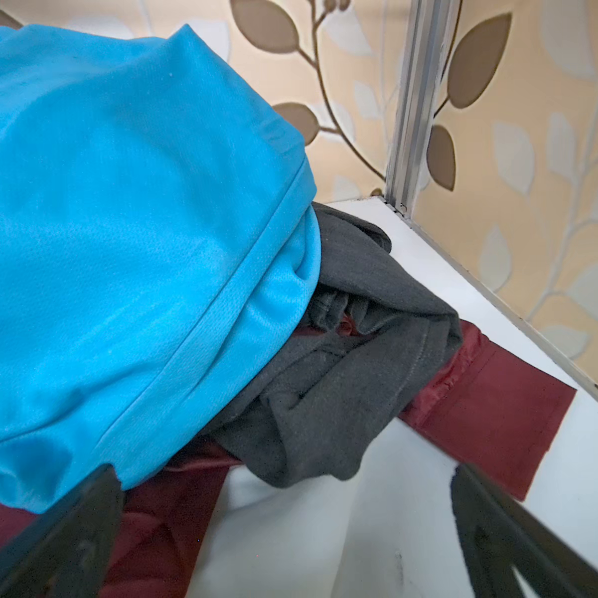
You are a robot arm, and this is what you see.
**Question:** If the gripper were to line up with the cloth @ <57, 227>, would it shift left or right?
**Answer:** Left

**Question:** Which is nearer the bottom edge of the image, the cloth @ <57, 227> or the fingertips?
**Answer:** The fingertips

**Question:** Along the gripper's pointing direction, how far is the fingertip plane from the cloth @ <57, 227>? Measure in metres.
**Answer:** Roughly 0.063 metres

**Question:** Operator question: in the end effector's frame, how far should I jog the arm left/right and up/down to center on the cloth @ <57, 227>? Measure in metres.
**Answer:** 0.084 metres left; 0.051 metres up

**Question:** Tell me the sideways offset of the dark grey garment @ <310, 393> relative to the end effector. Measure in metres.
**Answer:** 0.015 metres right

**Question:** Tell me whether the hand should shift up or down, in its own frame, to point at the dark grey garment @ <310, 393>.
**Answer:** Down

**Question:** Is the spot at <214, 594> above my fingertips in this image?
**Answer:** No

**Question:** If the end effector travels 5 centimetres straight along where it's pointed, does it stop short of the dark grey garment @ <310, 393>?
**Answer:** Yes

